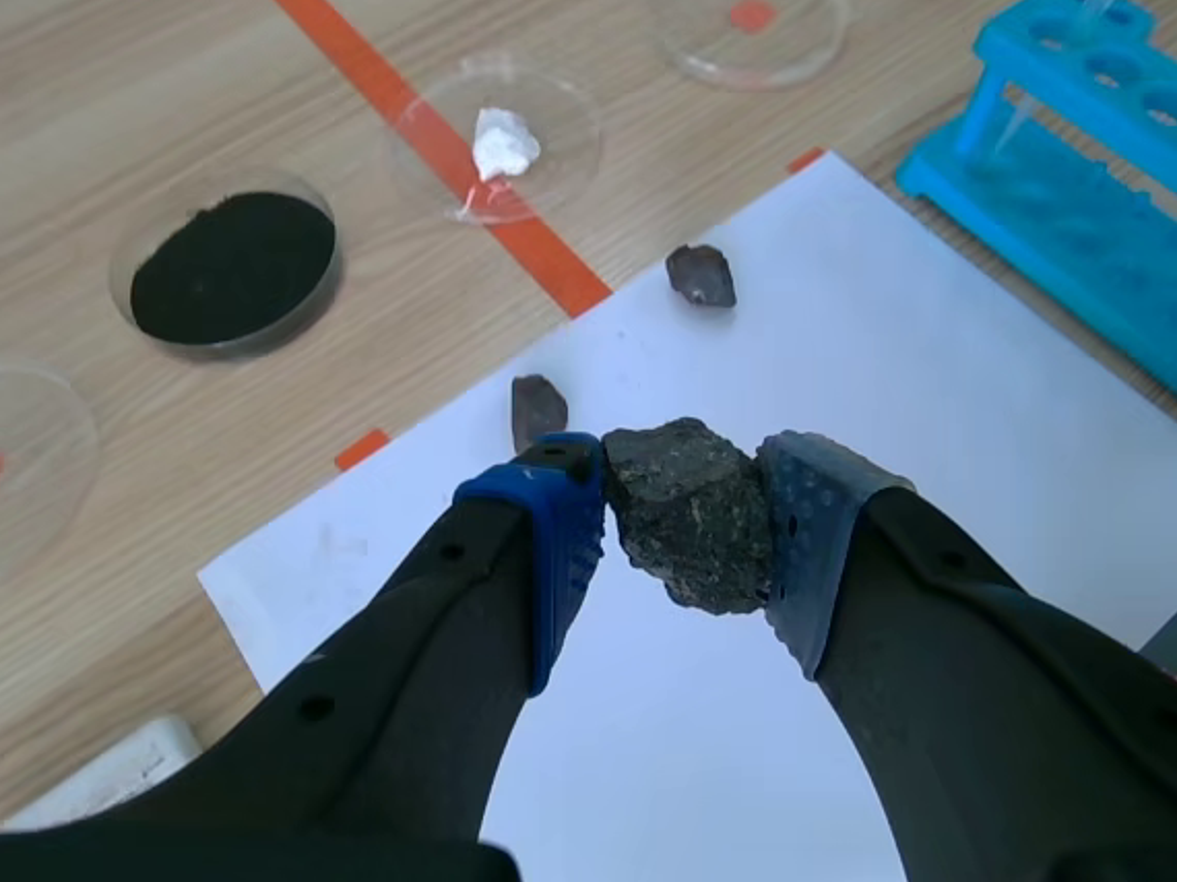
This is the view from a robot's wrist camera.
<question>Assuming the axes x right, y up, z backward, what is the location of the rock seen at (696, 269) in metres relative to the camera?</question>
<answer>(0.033, 0.072, -0.291)</answer>
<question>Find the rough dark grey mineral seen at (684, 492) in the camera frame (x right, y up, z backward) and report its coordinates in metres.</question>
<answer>(0.013, -0.003, -0.130)</answer>
